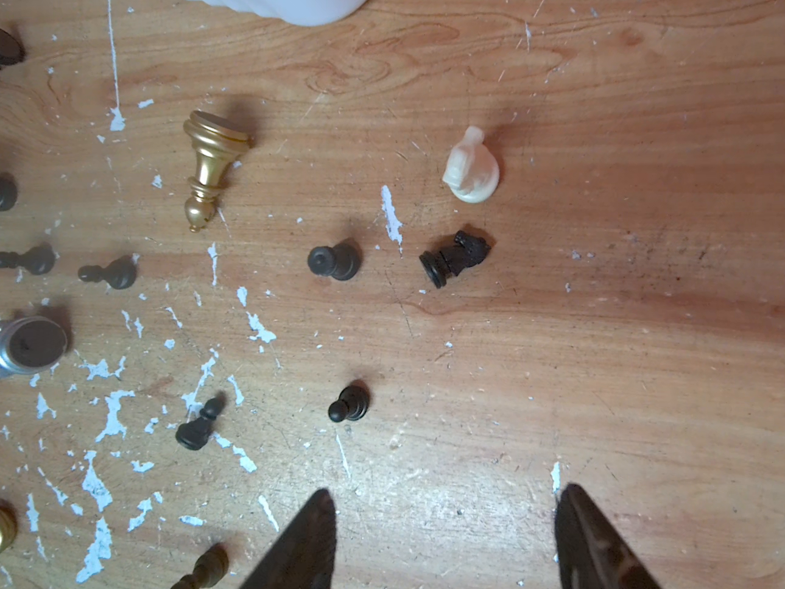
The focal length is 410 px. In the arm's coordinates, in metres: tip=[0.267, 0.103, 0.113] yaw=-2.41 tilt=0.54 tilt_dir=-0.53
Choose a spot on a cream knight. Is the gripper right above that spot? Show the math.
Cream knight: pixel (469, 169)
Where the gripper would land: (489, 400)
Offset right in the picture ≈ -0.007 m
Offset up in the picture ≈ 0.096 m
Picture right, in the arm's axes = (cos(yaw), sin(yaw)) = (cos(-2.41), sin(-2.41)) = (-0.744, -0.668)
Picture up, in the arm's axes = (-sin(yaw), cos(yaw)) = (0.668, -0.744)
Move = offset right × picture right + offset up × picture up = -0.007 × (-0.744, -0.668) + 0.096 × (0.668, -0.744) = (0.069, -0.067) m
New position = tip + move = (0.267, 0.103) + (0.069, -0.067) = (0.336, 0.036) m
Length of the move = √(0.069² + (-0.067)²) = 0.096 m
Lined up (within 0.02 m)? 0.096 ≥ 0.02, so no
